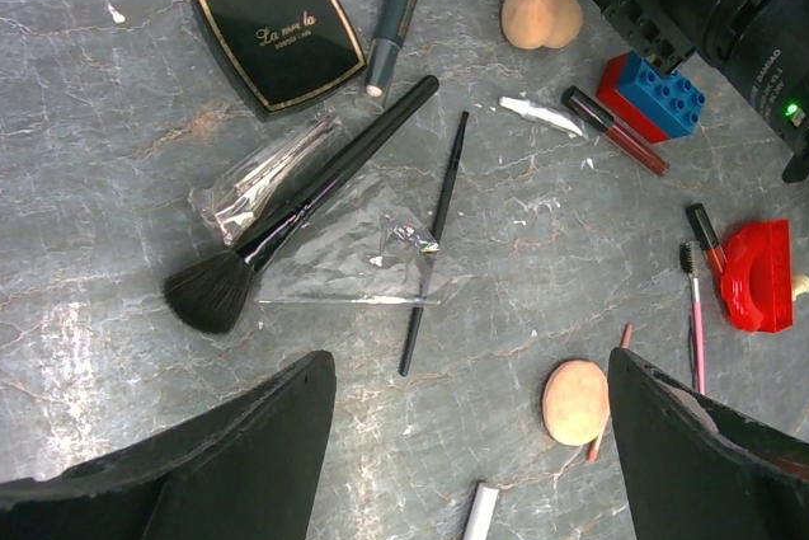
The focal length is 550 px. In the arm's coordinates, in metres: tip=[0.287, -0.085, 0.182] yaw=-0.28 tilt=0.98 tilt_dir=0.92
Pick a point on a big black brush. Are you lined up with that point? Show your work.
Big black brush: pixel (207, 290)
Going straight down, the gripper lands at: (320, 325)
Gap right in the image ≈ -0.056 m
Gap up in the image ≈ 0.019 m
Image right, in the arm's axes = (cos(yaw), sin(yaw)) = (cos(-0.28), sin(-0.28)) = (0.961, -0.276)
Image up, in the arm's axes = (-sin(yaw), cos(yaw)) = (0.276, 0.961)
Move = gap right · image right + gap up · image up = -0.056 · (0.961, -0.276) + 0.019 · (0.276, 0.961) = (-0.049, 0.034) m
Goal = tip + move = (0.287, -0.085) + (-0.049, 0.034) = (0.238, -0.051) m
Length of the move = √((-0.049)² + 0.034²) = 0.060 m
Lined up (within 0.02 m)? 0.060 ≥ 0.02, so no
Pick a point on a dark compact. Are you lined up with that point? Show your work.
Dark compact: pixel (278, 32)
Going straight down, the gripper lands at: (320, 325)
Gap right in the image ≈ -0.025 m
Gap up in the image ≈ 0.146 m
Image right, in the arm's axes = (cos(yaw), sin(yaw)) = (cos(-0.28), sin(-0.28)) = (0.961, -0.276)
Image up, in the arm's axes = (-sin(yaw), cos(yaw)) = (0.276, 0.961)
Move = gap right · image right + gap up · image up = -0.025 · (0.961, -0.276) + 0.146 · (0.276, 0.961) = (0.016, 0.147) m
Goal = tip + move = (0.287, -0.085) + (0.016, 0.147) = (0.303, 0.062) m
Length of the move = √(0.016² + 0.147²) = 0.148 m
Lined up (within 0.02 m)? 0.148 ≥ 0.02, so no
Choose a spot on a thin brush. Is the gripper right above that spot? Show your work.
Thin brush: pixel (690, 267)
Going straight down, the gripper lands at: (320, 325)
Gap right in the image ≈ 0.294 m
Gap up in the image ≈ 0.037 m
Image right, in the arm's axes = (cos(yaw), sin(yaw)) = (cos(-0.28), sin(-0.28)) = (0.961, -0.276)
Image up, in the arm's axes = (-sin(yaw), cos(yaw)) = (0.276, 0.961)
Move = gap right · image right + gap up · image up = 0.294 · (0.961, -0.276) + 0.037 · (0.276, 0.961) = (0.293, -0.046) m
Goal = tip + move = (0.287, -0.085) + (0.293, -0.046) = (0.580, -0.131) m
Length of the move = √(0.293² + (-0.046)²) = 0.297 m
Lined up (within 0.02 m)? 0.297 ≥ 0.02, so no
